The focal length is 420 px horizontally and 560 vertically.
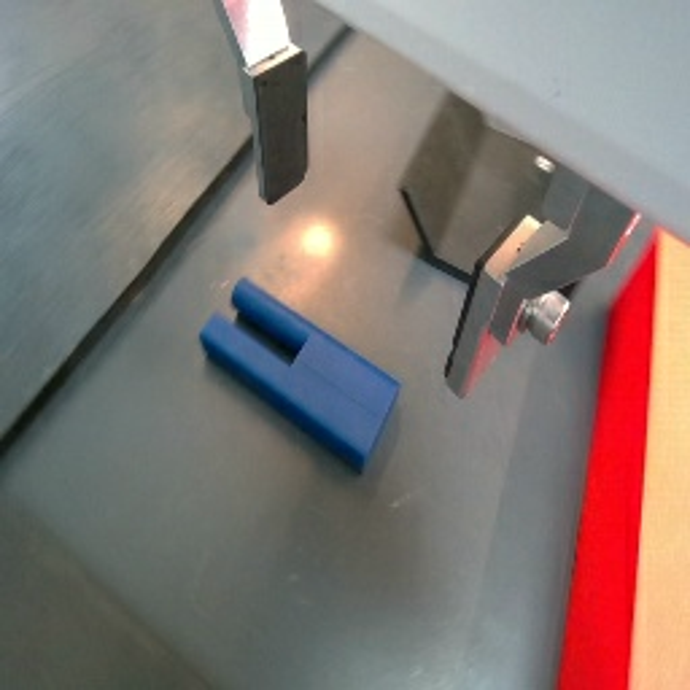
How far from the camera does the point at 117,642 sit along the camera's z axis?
0.507ft

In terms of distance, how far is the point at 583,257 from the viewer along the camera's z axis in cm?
8.9

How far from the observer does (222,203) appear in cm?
28.6

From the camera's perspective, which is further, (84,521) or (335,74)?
(335,74)

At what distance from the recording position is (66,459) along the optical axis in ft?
0.66

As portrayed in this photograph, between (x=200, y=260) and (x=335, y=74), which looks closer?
(x=200, y=260)

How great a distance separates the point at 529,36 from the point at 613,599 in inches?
5.92

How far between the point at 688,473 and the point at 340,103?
291 mm

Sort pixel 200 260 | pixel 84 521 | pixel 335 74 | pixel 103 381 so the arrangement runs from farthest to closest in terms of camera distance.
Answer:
pixel 335 74 → pixel 200 260 → pixel 103 381 → pixel 84 521

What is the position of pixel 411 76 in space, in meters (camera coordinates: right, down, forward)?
(0.064, -0.176, 0.364)

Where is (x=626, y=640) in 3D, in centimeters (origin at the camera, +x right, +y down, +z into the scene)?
(9.2, 7.0, 13.3)

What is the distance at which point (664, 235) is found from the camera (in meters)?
0.21

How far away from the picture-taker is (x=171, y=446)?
0.21 meters

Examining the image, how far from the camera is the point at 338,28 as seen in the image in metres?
0.38

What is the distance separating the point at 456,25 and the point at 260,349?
6.45 inches

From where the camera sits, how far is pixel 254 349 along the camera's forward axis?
0.709 ft

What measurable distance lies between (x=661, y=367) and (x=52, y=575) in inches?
10.06

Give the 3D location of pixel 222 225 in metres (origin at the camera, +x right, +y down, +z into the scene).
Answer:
(-0.075, -0.060, 0.276)

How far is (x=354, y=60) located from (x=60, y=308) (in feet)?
0.93

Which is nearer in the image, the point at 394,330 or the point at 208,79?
the point at 394,330

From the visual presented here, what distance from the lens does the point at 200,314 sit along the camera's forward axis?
0.798 feet

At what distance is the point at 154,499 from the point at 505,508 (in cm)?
16.4

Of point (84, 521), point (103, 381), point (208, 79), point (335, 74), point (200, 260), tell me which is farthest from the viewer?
point (335, 74)
